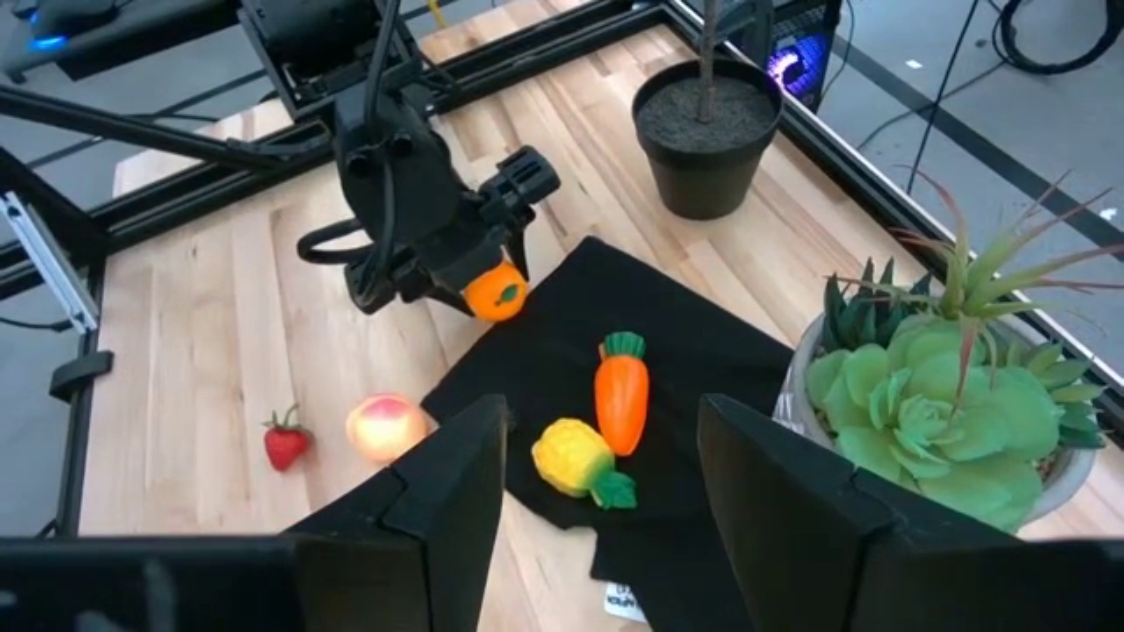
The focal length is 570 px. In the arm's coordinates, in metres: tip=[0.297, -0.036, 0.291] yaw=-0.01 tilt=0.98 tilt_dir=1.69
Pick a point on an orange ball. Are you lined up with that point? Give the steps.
Orange ball: pixel (497, 292)
Where the gripper would land if lowered vertically: (667, 623)
Error right in the picture ≈ -0.105 m
Error up in the picture ≈ 0.228 m
Picture right, in the arm's axes = (cos(yaw), sin(yaw)) = (cos(-0.01), sin(-0.01)) = (1.000, -0.010)
Picture up, in the arm's axes = (-sin(yaw), cos(yaw)) = (0.010, 1.000)
Move = error right × picture right + error up × picture up = -0.105 × (1.000, -0.010) + 0.228 × (0.010, 1.000) = (-0.103, 0.229) m
Goal = tip + move = (0.297, -0.036) + (-0.103, 0.229) = (0.194, 0.193) m
Distance to move = √((-0.103)² + 0.229²) = 0.251 m
Lined up (within 0.02 m)? 0.251 ≥ 0.02, so no
